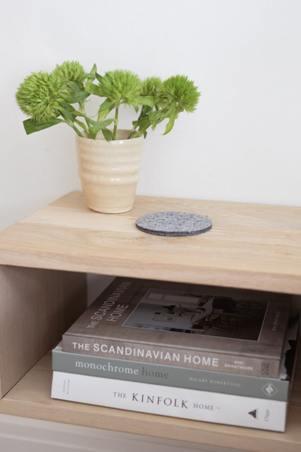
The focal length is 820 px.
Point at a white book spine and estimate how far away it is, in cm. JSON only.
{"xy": [171, 402], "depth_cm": 101.2}
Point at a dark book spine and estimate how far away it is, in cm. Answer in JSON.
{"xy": [171, 356], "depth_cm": 100.9}
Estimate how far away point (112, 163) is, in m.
1.100
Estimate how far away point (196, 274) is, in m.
0.942
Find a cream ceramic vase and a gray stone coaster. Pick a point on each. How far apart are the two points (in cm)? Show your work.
Cream ceramic vase: pixel (109, 171), depth ≈ 110.3 cm
Gray stone coaster: pixel (174, 224), depth ≈ 106.8 cm
Offset across the image ≈ 11.1 cm
Depth offset = 110.3 - 106.8 = 3.5 cm
Distance = sqrt(offset across the image^2 + depth offset^2) = sqrt(11.1^2 + 3.5^2) = 11.6 cm
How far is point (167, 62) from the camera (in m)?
1.194
